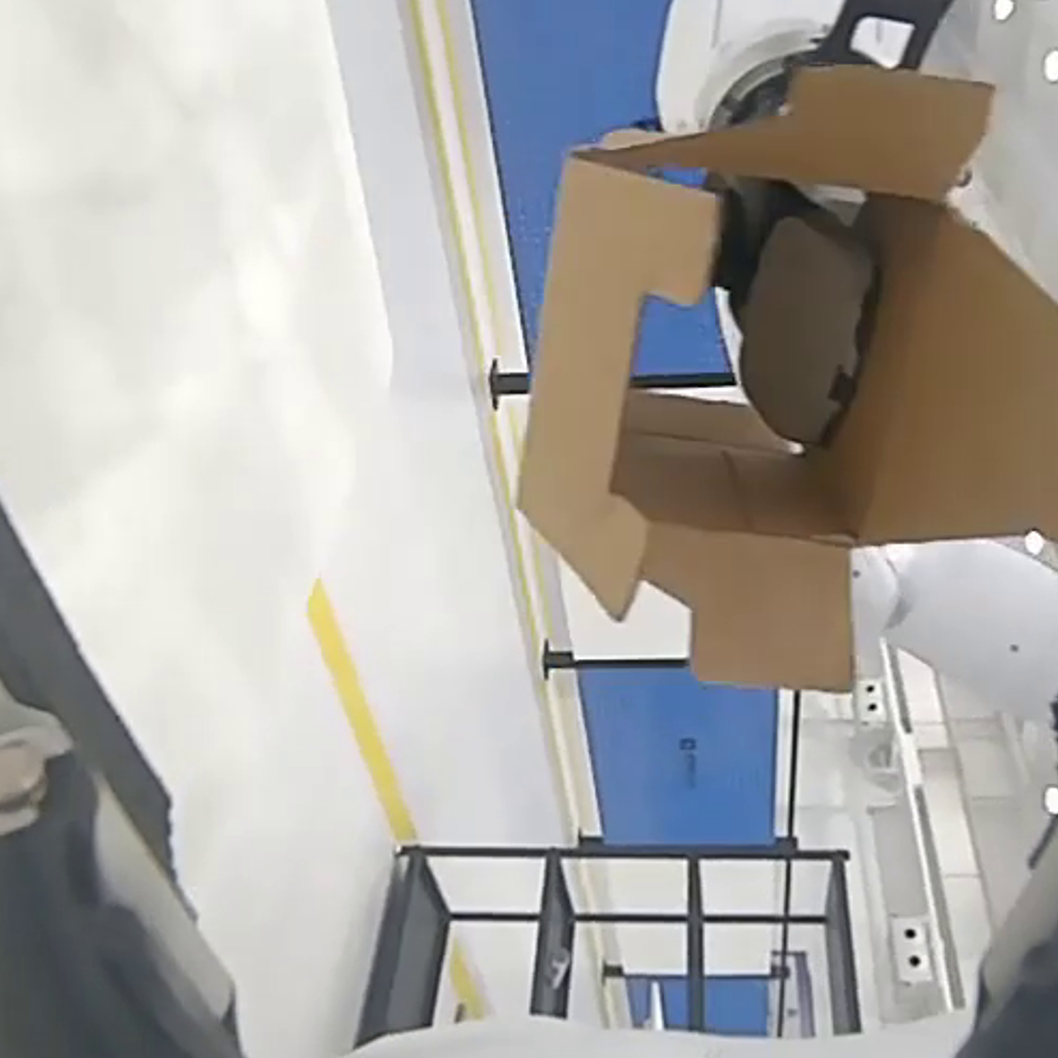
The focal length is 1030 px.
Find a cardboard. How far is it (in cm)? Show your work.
Location: (992, 416)
Opposite edges: (522, 505), (1025, 277)
Apparent size = √((1025 - 522)² + (505 - 277)²) = 552 px
Real size ≈ 11.7 cm
Depth = focal length × real size / apparent size = 1030 × 11.7 / 552 = 21.8 cm
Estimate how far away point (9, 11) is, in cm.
30.2
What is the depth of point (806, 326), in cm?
26.0
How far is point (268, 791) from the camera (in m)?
1.840
